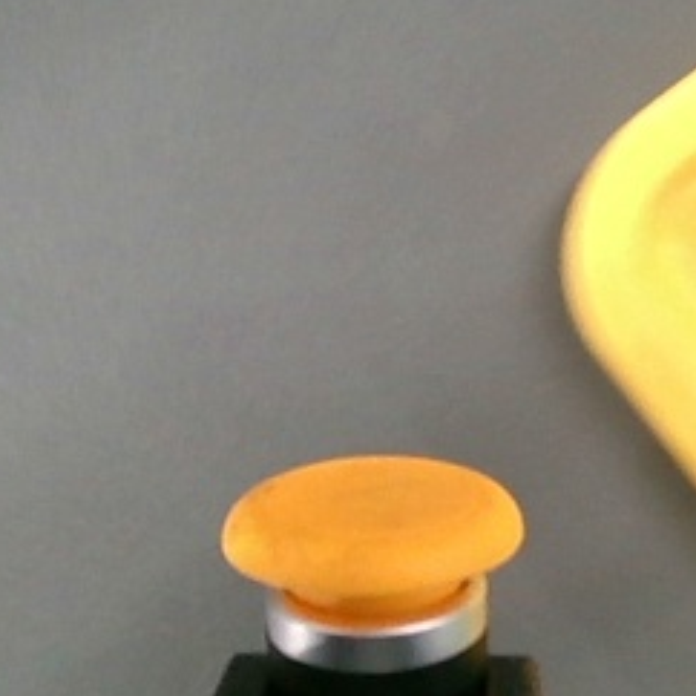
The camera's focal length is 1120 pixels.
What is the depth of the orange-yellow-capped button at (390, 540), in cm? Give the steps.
Real span: about 4.0 cm
Edges: (222, 540), (522, 540)
Span in pixels = 522 - 222 = 300 px
Distance from the camera = focal length * real span / span in pixels = 1120 * 4.0 / 300 = 14.9 cm
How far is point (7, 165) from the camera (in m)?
0.262
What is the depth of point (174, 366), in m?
0.274
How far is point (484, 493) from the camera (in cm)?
15.6
